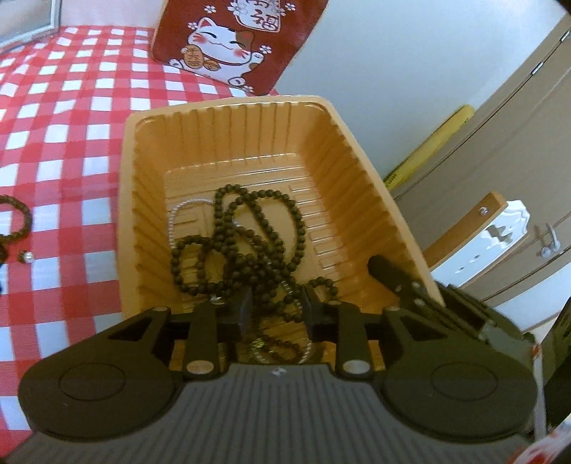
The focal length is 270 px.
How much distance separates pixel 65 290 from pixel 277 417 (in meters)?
0.206

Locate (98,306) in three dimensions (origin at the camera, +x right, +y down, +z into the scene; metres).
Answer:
(-0.142, 0.063, 0.168)

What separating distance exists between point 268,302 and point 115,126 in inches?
10.44

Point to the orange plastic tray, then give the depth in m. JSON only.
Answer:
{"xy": [321, 142], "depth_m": 0.281}

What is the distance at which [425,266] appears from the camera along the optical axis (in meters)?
0.189

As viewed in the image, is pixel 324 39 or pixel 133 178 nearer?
pixel 133 178

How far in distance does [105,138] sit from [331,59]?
697 millimetres

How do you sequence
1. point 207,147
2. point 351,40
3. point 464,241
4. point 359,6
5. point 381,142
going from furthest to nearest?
point 381,142 > point 351,40 > point 359,6 > point 464,241 > point 207,147

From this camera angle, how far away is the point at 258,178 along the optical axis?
0.947 feet

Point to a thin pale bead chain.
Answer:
(171, 229)

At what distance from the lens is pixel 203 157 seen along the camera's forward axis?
0.274 metres

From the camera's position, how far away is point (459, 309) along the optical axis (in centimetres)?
17.4

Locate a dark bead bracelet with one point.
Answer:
(15,221)

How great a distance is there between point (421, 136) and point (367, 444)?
1468 millimetres

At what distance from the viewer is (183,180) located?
0.266m

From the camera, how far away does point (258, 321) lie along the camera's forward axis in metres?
0.214

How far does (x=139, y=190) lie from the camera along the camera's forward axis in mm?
188

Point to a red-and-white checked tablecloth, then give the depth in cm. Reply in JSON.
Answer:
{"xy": [71, 107], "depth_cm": 23.5}

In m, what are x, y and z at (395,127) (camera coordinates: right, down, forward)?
(0.537, -0.454, 1.083)

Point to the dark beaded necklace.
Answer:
(249, 235)

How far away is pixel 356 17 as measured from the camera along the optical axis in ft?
1.825

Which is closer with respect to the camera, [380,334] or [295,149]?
[380,334]
